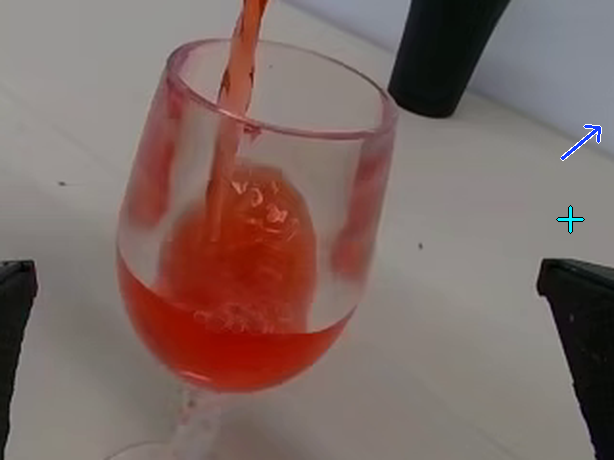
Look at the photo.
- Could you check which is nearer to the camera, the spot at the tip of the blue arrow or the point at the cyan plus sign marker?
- The point at the cyan plus sign marker.
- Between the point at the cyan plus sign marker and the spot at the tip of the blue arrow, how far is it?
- 13.2cm.
